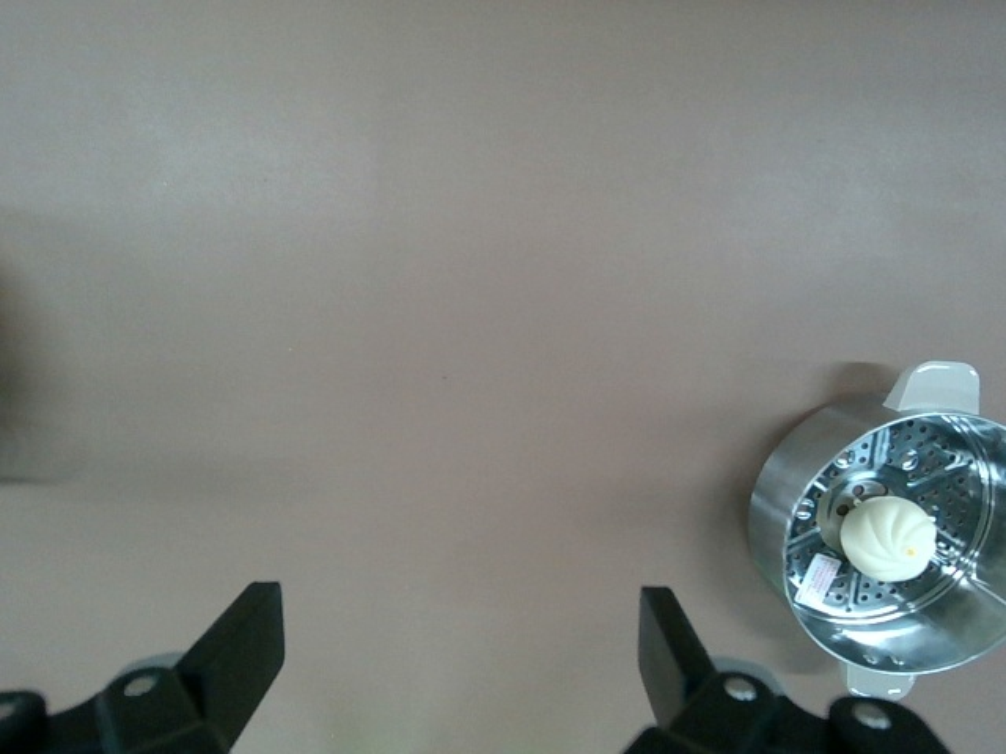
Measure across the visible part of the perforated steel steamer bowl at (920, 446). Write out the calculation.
Physical size ≈ 25.4 cm
Edge pixels: (833, 404), (967, 660)
Apparent size = √((967 - 833)² + (660 - 404)²) = 289 px
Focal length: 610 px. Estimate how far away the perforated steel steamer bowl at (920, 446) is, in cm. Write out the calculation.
Depth = focal length × physical size / apparent size = 610 × 25.4 / 289 = 53.6 cm
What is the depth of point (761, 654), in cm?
61.0
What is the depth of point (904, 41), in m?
0.50
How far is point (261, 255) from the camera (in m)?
0.53
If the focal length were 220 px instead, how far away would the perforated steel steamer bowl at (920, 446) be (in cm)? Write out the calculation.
Depth = focal length × physical size / apparent size = 220 × 25.4 / 289 = 19.3 cm
